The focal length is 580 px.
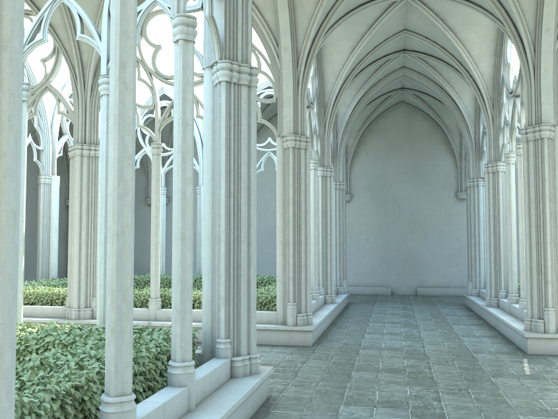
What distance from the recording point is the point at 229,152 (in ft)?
22.7

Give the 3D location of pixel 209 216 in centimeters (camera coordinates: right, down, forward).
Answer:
(-84, 9, 705)

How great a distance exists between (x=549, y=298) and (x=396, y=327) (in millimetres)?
4087

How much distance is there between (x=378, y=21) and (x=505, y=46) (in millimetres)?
3104

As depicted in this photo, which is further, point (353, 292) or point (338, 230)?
point (353, 292)

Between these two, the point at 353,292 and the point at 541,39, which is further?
the point at 353,292

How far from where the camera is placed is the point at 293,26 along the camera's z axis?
37.4 ft

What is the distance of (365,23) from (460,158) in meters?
10.2

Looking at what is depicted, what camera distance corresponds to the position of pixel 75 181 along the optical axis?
12.3 meters

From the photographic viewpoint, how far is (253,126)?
23.4ft

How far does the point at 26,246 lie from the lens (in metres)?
23.4

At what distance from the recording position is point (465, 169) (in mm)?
23163

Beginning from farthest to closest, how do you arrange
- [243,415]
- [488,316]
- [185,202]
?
[488,316] → [243,415] → [185,202]

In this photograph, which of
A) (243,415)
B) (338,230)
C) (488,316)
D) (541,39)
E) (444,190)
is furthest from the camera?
(444,190)

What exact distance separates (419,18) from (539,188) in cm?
631

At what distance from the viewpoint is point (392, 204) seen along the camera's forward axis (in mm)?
23746

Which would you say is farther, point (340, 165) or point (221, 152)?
point (340, 165)

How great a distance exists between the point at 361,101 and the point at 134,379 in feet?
51.7

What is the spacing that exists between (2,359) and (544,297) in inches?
391

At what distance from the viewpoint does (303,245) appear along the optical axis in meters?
11.5

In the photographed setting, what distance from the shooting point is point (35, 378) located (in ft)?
13.9

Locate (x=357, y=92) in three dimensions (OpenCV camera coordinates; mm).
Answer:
(2533, -3776, 18914)

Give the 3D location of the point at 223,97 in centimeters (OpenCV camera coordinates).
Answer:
(-66, -132, 691)
